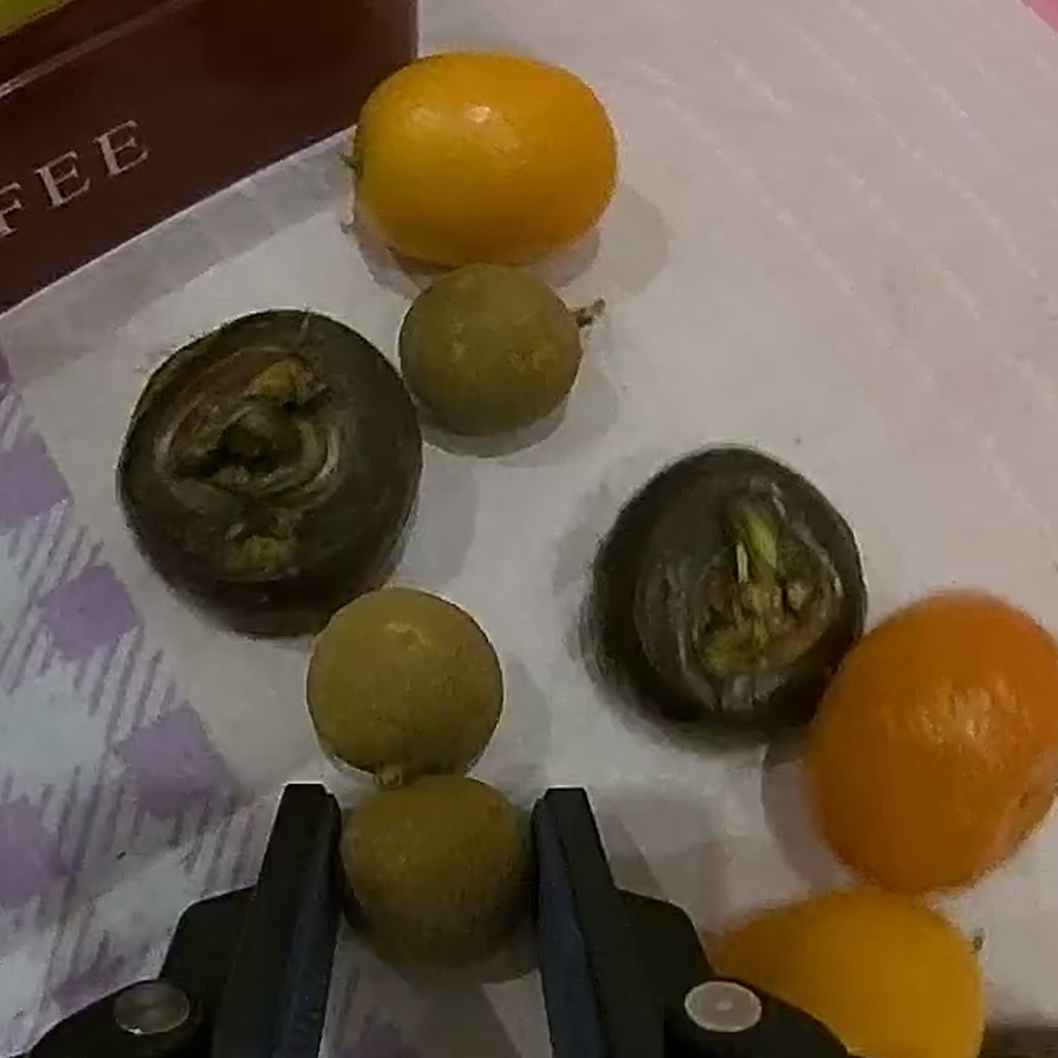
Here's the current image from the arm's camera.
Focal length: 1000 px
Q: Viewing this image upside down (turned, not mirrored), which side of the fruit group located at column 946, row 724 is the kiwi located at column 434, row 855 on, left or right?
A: right
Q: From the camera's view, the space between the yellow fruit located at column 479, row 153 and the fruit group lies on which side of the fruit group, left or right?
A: left
